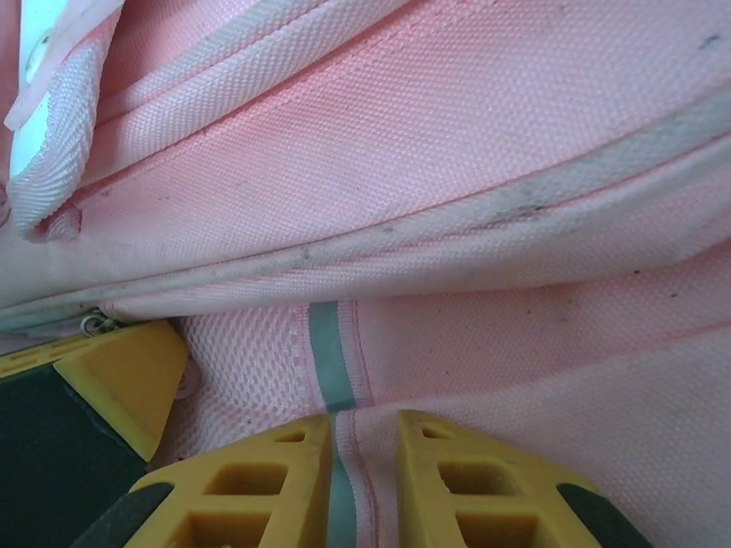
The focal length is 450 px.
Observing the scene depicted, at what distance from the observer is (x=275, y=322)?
0.328ft

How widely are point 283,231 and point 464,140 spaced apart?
3.5cm

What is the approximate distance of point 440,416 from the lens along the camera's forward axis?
0.284ft

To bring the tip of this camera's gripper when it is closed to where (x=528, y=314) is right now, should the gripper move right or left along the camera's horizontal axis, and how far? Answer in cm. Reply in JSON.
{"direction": "right", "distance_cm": 2.9}

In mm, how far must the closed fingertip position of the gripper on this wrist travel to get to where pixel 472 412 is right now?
23

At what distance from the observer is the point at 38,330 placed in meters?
0.13

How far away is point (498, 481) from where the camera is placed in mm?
71

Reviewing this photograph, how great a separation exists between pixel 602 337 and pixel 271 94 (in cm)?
7.1

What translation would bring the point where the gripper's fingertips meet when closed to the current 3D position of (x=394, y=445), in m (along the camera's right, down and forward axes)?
(0.006, 0.002, -0.002)

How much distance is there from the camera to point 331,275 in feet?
0.27

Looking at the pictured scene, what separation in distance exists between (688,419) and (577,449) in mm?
17

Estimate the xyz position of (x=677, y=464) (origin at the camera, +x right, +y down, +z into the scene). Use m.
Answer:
(0.050, 0.030, 0.070)

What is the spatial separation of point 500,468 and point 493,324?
25 millimetres

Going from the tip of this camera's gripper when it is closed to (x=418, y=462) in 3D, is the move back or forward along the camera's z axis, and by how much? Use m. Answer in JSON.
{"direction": "back", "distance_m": 0.024}

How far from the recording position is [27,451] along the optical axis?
7.9 cm

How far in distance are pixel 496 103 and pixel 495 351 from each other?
0.141 feet

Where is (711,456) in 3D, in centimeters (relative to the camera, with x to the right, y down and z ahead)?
(5.3, 2.8, 6.8)

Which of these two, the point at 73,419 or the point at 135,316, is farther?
the point at 135,316

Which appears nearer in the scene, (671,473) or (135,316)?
(671,473)

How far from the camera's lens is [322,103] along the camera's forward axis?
7.8 cm

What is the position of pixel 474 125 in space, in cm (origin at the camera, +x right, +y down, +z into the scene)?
(1.7, -2.3, 6.9)

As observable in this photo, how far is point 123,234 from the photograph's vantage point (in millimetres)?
103

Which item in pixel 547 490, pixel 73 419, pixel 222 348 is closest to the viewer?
pixel 547 490

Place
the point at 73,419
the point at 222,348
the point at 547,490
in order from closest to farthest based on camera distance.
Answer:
the point at 547,490, the point at 73,419, the point at 222,348

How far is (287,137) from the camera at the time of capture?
0.271ft

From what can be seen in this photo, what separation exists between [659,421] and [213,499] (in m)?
0.07
